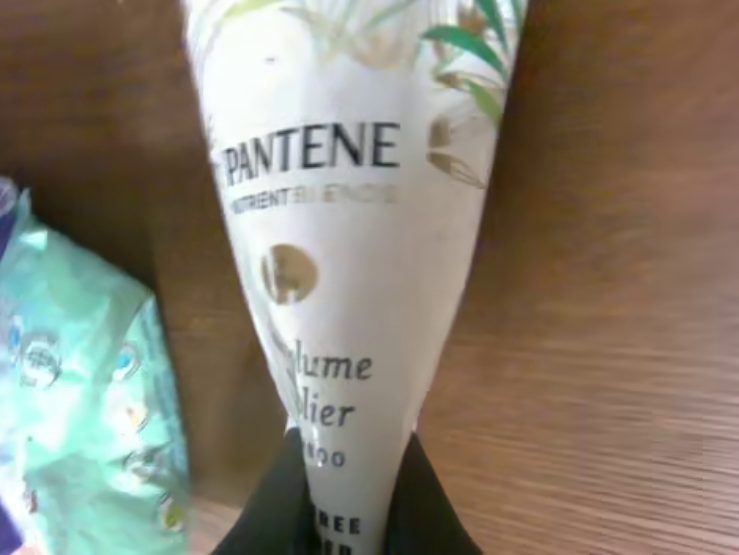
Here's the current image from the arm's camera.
(1) With 12 o'clock as straight ahead, which is closer to the direction of the mint-green packet at pixel [106, 475] for a viewer in front of the camera looking back at it: 9 o'clock or 3 o'clock?
A: 3 o'clock
B: 9 o'clock
Solution: A
(2) In a NumPy image array indexed as img[row, col] with row 0 at the top, is the row index of the mint-green packet at pixel [106, 475] smaller than that of the tube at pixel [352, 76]?
A: yes
B: no
Solution: B
(3) Copying the photo's arrangement of the mint-green packet at pixel [106, 475] and the tube onto a shelf, which side would the tube occupy, left or right?
A: right
B: left
Solution: A
(4) Pulled directly away from the camera, would the mint-green packet at pixel [106, 475] lead the way ahead of the tube?
A: yes
B: no
Solution: A
(5) Which side of the photo, bottom or top, should a crop start from so that the tube disappears before the mint-green packet at pixel [106, 475]?
A: top
B: bottom
Solution: A
(6) A shout from the camera bounces off each object. Which of the mint-green packet at pixel [106, 475] or the tube sends its echo back slower?
A: the tube
B: the mint-green packet
Solution: B
